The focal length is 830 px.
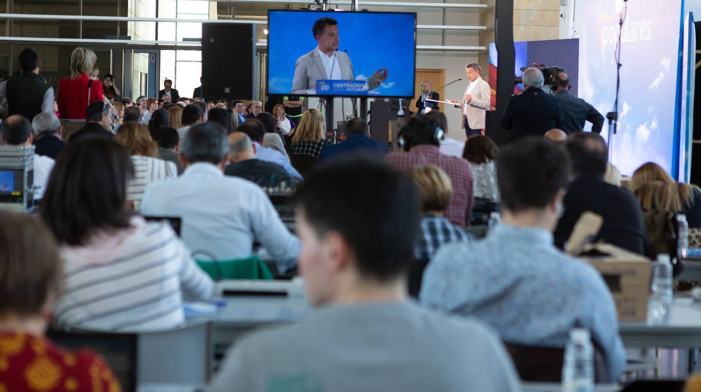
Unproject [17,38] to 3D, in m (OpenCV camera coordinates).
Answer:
(-6.55, -3.10, 16.27)

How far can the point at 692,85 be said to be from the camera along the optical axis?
807cm

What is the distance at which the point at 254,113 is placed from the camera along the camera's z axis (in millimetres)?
12414

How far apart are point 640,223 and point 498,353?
2.51 metres

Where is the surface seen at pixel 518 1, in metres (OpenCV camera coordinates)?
(3.26, -3.77, 16.00)

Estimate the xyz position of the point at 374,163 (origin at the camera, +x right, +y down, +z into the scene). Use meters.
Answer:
(0.03, -0.05, 1.15)

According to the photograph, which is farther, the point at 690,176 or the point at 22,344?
the point at 690,176

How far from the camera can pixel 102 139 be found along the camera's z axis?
2.25 meters

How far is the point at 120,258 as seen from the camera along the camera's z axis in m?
2.11

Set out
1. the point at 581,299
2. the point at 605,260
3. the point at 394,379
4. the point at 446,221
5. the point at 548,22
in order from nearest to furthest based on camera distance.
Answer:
the point at 394,379
the point at 581,299
the point at 605,260
the point at 446,221
the point at 548,22

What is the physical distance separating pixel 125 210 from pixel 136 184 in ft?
8.95

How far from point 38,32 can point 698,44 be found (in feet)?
41.4

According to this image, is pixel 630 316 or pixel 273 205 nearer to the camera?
pixel 630 316

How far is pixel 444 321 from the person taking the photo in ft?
3.54

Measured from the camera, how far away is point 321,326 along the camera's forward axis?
1.04 meters

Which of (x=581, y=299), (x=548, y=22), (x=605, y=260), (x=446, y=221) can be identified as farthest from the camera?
(x=548, y=22)

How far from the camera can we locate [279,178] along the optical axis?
15.7 ft

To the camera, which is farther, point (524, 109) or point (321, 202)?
point (524, 109)

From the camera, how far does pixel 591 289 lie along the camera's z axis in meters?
1.87

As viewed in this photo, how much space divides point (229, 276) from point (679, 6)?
6.62m

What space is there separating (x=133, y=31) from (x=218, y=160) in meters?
13.7

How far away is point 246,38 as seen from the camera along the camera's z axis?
7988mm

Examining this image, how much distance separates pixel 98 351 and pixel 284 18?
6765 mm
